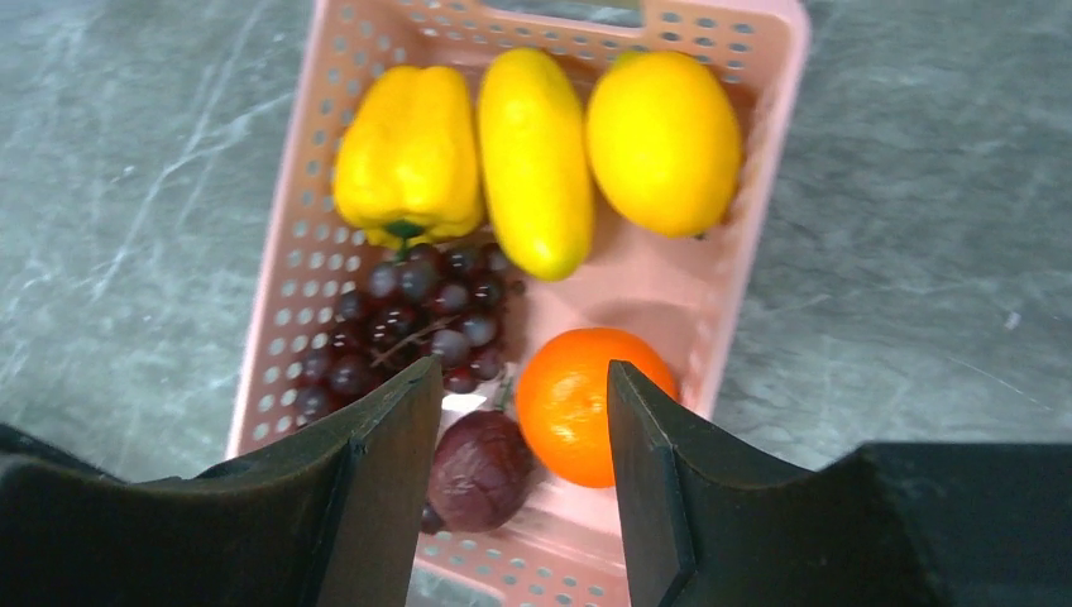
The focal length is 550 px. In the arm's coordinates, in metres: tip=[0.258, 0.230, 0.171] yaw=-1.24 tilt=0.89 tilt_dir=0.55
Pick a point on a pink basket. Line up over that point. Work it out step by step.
Pink basket: at (656, 287)
Going straight down, the gripper lands at: (595, 339)
Offset right in the picture ~ 0.026 m
Offset up in the picture ~ 0.025 m
Picture right, in the arm's axes = (cos(yaw), sin(yaw)) = (cos(-1.24), sin(-1.24)) = (0.325, -0.946)
Picture up, in the arm's axes = (-sin(yaw), cos(yaw)) = (0.946, 0.325)
Move = offset right * picture right + offset up * picture up = 0.026 * (0.325, -0.946) + 0.025 * (0.946, 0.325) = (0.032, -0.016) m
Goal = tip + move = (0.258, 0.230) + (0.032, -0.016) = (0.290, 0.214) m
Distance to move = sqrt(0.032**2 + (-0.016)**2) = 0.036 m
Lined up already (within 0.02 m)? 0.036 >= 0.02, so no
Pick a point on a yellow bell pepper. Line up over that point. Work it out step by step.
Yellow bell pepper: at (407, 171)
Going straight down, the gripper lands at: (595, 339)
Offset right in the picture ~ -0.083 m
Offset up in the picture ~ 0.078 m
Picture right, in the arm's axes = (cos(yaw), sin(yaw)) = (cos(-1.24), sin(-1.24)) = (0.325, -0.946)
Picture up, in the arm's axes = (-sin(yaw), cos(yaw)) = (0.946, 0.325)
Move = offset right * picture right + offset up * picture up = -0.083 * (0.325, -0.946) + 0.078 * (0.946, 0.325) = (0.047, 0.104) m
Goal = tip + move = (0.258, 0.230) + (0.047, 0.104) = (0.305, 0.334) m
Distance to move = sqrt(0.047**2 + 0.104**2) = 0.114 m
Lined up already (within 0.02 m)? 0.114 >= 0.02, so no
